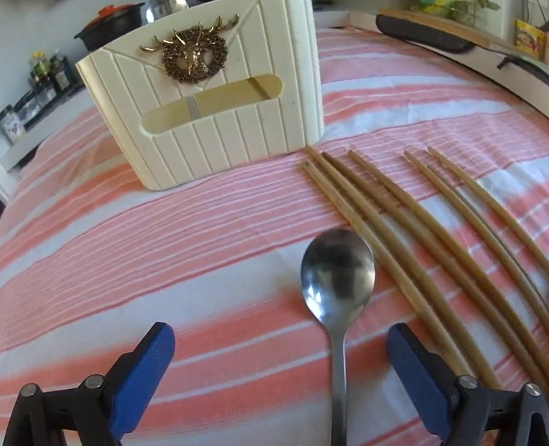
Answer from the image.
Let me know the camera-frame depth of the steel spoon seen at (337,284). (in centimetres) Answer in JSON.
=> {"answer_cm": 11.1}
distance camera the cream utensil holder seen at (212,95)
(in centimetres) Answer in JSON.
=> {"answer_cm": 15.9}
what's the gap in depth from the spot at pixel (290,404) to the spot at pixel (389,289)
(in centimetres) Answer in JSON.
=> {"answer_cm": 2.7}
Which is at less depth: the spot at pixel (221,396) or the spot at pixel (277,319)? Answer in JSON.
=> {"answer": "spot at pixel (221,396)"}
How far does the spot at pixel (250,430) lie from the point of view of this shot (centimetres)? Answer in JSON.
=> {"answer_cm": 8.7}
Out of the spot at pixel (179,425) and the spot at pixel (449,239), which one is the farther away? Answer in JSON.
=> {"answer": "spot at pixel (449,239)"}
